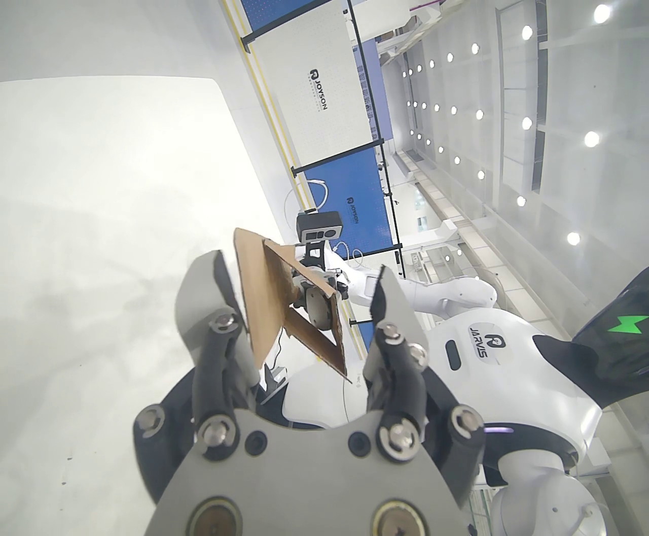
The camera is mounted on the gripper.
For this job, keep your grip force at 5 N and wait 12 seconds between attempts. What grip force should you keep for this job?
5 N
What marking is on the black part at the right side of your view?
A green lightning bolt
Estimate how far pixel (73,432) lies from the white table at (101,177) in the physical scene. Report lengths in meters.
0.31m.
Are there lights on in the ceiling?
Yes, many round ceiling lights are on.
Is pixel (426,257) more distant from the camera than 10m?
No.
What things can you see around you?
I can see my gripper fingers, a piece of brown cardboard, a white surface, a white robot, blue and white panels, and ceiling lights.
